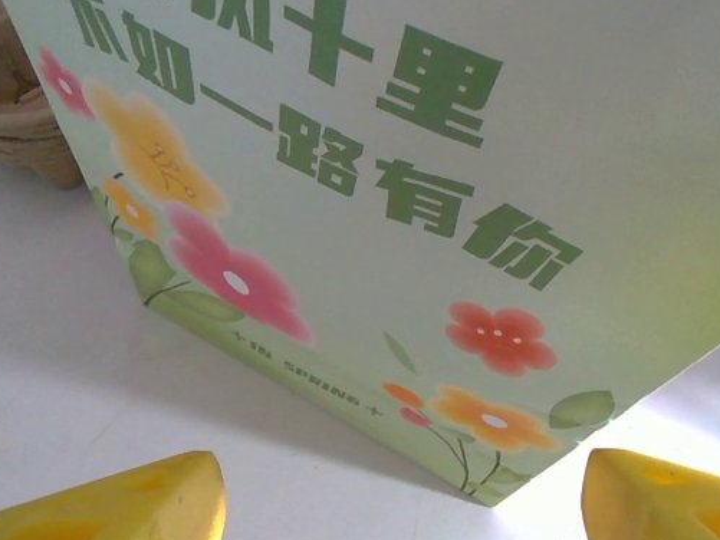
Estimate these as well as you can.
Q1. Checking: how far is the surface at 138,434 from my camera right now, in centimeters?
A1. The depth is 27 centimeters.

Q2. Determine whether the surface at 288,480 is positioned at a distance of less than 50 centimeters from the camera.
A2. yes

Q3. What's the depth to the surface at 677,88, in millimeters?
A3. 75 millimeters, roughly.

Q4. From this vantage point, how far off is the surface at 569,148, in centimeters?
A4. I'd say 9 centimeters.

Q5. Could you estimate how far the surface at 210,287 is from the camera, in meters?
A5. Somewhere near 0.24 meters.

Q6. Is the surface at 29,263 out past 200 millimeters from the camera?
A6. yes

